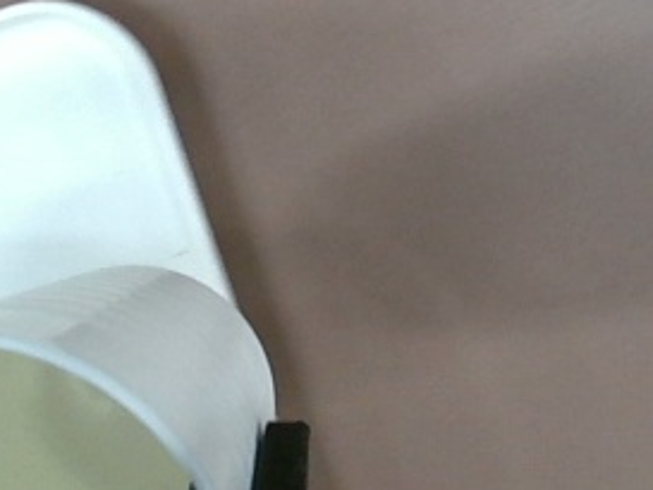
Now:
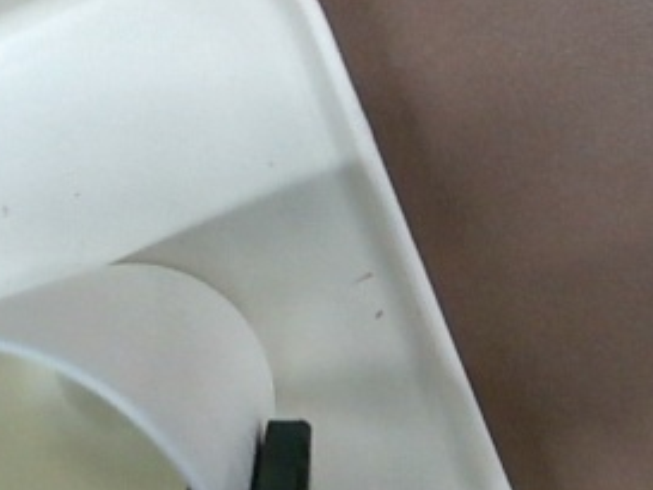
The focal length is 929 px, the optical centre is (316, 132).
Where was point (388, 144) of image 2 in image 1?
[201, 174]
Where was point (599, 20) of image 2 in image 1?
[348, 104]
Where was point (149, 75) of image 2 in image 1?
[36, 113]
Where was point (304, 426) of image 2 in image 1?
on the gripper
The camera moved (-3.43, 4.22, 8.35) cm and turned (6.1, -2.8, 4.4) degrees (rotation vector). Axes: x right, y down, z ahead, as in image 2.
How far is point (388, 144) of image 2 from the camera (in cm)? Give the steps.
Same point in image 1: (201, 174)
Lens distortion: small
Corrected for the turn = (201, 174) rotated by (-6.1, 2.8, -4.4) degrees = (253, 281)
Disparity in y = 281 - 144 = 137 px
Pixels from centre = 281 - 132 = 149 px
Depth = (focal length * move down - pixels from centre * move ahead) / disparity = (929 * 4.22 - 149 * 8.35) / 137 = (3920.38 - 1244.15) / 137 = 2676.23 / 137 = 19.5 cm
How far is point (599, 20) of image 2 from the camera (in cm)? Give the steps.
Same point in image 1: (348, 104)
Lens distortion: small
Corrected for the turn = (348, 104) rotated by (-6.1, 2.8, -4.4) degrees = (395, 199)
Disparity in x = 395 - 599 = -204 px
Pixels from centre = 395 - 316 = 79 px
Depth = (focal length * move right - pixels from centre * move ahead) / disparity = (929 * (-3.43) - 79 * 8.35) / (-204) = (-3186.47 - 659.65) / (-204) = -3846.12 / (-204) = 18.9 cm
